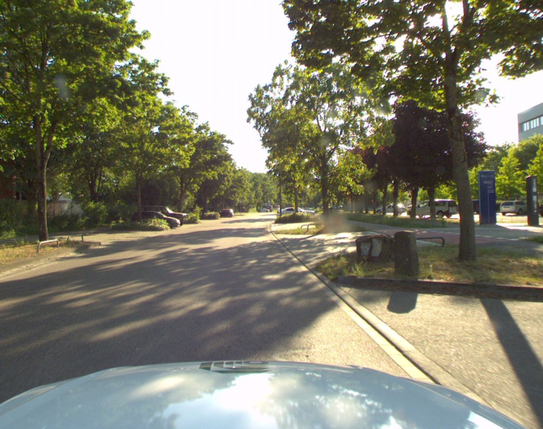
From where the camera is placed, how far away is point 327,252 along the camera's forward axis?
44.3ft

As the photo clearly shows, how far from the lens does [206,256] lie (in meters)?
12.6

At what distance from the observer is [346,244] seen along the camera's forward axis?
1552cm

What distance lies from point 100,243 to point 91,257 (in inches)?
197

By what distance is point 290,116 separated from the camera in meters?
24.5

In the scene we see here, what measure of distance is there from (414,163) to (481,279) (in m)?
28.7

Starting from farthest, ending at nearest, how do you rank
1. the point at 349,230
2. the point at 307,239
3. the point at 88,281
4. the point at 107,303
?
the point at 349,230, the point at 307,239, the point at 88,281, the point at 107,303

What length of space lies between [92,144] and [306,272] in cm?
2412

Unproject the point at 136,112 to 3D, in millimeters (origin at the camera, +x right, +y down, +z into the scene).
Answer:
(-5820, -4318, 17434)

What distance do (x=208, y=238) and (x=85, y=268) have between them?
9.44 meters

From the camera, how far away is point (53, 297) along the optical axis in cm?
692

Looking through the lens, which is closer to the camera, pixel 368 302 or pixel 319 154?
pixel 368 302

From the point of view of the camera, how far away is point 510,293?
6867mm

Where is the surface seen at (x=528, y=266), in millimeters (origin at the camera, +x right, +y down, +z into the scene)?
(4888, 977, 8757)

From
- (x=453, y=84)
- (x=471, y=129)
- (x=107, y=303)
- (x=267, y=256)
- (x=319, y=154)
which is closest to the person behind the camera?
(x=107, y=303)

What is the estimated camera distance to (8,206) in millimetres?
24408

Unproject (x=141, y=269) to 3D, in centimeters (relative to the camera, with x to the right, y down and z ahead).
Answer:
(-318, 132, 993)

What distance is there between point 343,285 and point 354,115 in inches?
677

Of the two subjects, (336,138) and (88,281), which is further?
(336,138)

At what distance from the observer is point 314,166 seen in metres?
23.0

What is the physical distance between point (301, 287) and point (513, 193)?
5250cm

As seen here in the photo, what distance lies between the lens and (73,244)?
1586 centimetres

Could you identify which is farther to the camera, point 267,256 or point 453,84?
point 267,256
